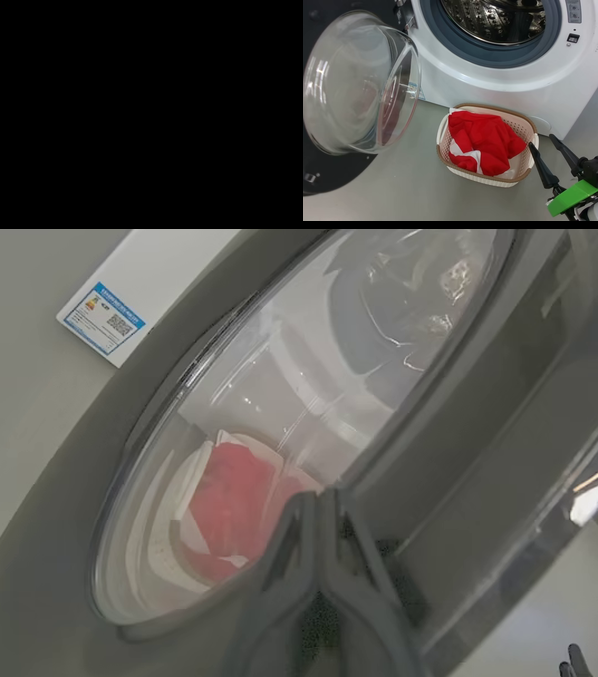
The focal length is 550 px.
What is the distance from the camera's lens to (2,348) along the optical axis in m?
0.623

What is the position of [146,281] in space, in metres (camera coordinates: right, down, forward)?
(-0.157, -0.177, 0.564)

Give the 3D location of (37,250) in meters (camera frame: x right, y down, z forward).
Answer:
(-0.322, -0.249, 0.672)

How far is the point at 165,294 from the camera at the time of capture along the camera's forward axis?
1.859ft

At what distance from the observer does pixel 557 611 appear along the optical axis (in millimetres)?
1331

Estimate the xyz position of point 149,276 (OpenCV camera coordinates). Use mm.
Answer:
(-151, -180, 554)

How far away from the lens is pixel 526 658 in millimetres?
1180

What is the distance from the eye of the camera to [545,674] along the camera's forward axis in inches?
47.48

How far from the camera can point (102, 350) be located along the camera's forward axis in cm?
68.7

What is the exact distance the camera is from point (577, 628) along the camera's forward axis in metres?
1.366

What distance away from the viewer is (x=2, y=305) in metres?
0.632

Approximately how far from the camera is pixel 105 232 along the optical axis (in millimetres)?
740
